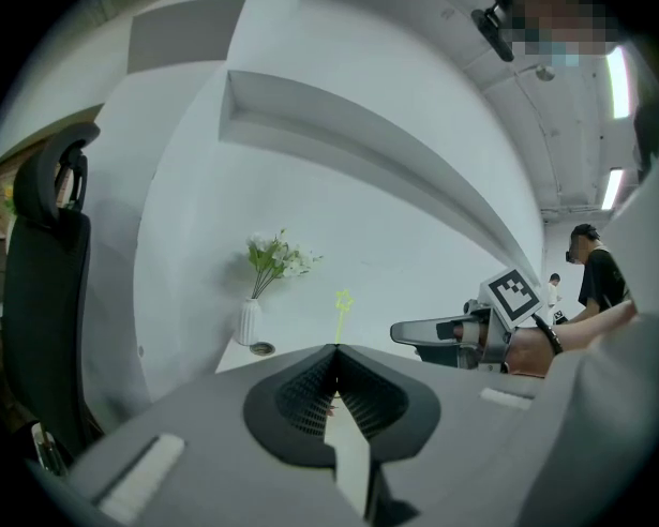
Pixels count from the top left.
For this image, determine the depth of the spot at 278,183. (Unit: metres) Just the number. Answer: 0.455
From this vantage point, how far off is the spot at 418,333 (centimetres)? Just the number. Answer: 18.1
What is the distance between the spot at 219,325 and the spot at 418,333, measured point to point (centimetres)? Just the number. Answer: 51.8
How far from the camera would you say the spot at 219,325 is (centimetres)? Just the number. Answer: 42.1
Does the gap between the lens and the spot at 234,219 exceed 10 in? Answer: yes
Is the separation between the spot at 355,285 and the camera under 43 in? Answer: yes
